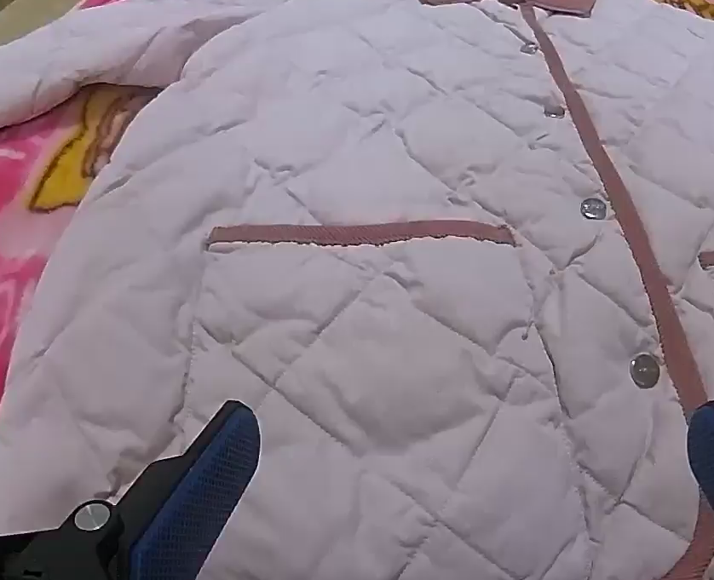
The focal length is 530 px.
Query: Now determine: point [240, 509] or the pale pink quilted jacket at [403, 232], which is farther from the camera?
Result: the pale pink quilted jacket at [403, 232]
